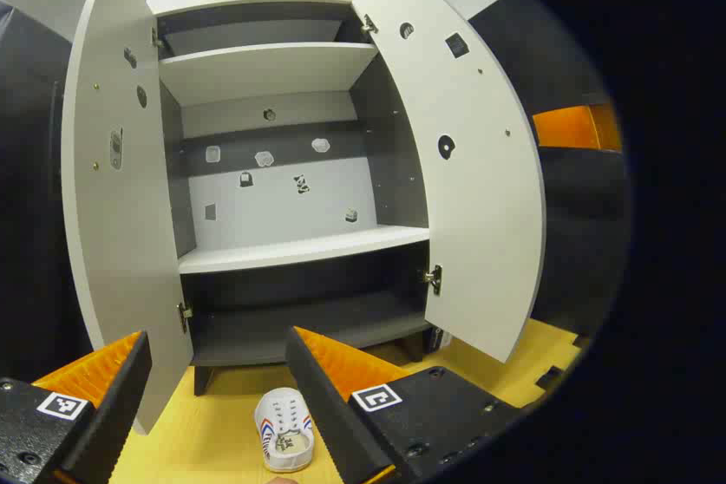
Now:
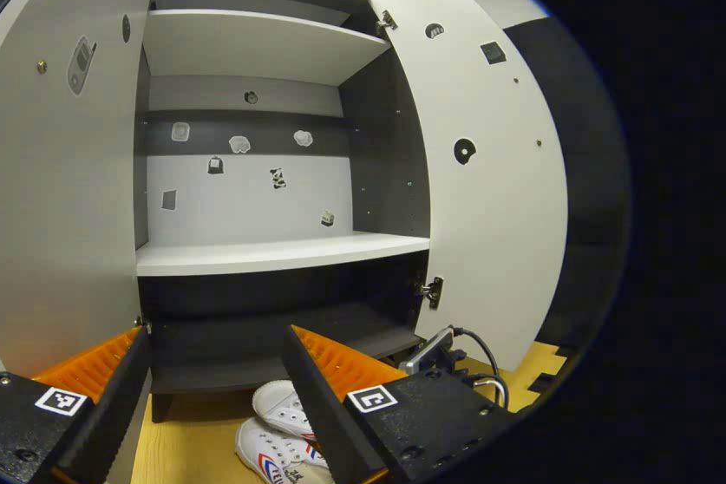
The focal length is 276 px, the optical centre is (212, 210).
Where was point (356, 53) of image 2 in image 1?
[351, 60]
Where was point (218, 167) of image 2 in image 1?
[248, 181]
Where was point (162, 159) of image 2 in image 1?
[200, 179]
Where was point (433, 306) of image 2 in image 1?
[436, 292]
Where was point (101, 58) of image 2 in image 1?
[128, 134]
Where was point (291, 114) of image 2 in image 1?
[307, 125]
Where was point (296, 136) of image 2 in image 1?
[313, 144]
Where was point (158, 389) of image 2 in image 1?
[201, 363]
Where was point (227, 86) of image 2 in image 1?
[247, 107]
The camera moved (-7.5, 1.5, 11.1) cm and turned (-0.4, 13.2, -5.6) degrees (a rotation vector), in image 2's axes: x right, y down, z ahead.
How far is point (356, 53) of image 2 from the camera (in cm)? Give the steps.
In image 1: (351, 60)
Lens distortion: too large to triangulate
Depth ≈ 44.8 cm
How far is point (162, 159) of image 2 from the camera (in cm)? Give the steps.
In image 1: (200, 179)
Lens distortion: too large to triangulate
Depth ≈ 57.6 cm
